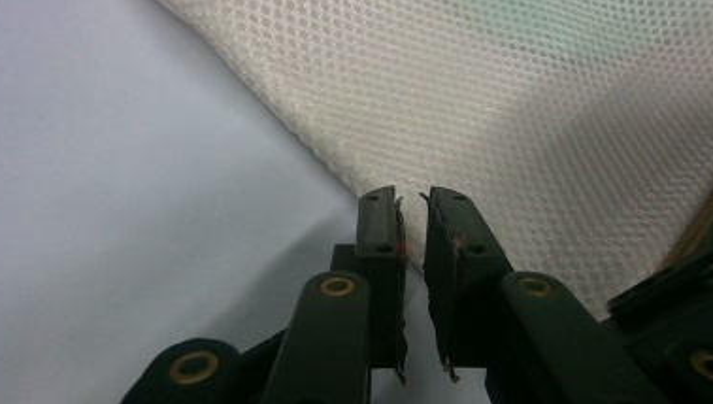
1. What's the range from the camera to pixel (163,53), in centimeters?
14.5 cm.
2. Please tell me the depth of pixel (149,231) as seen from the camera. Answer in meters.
0.119 m.
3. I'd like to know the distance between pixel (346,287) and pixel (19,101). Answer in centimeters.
12.9 cm.
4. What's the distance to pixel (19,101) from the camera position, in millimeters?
131 mm.
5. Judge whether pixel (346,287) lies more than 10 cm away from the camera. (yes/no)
No.
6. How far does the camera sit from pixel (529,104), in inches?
6.1 in.
